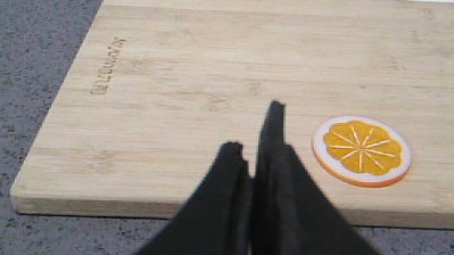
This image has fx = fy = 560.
Prompt: Would the orange slice at (358, 149) get closer to the centre if the camera's view shifted left?
Response: no

Prompt: Looking at this photo directly, which side of the picture is the orange slice at (358, 149) on, right or left?
Response: right

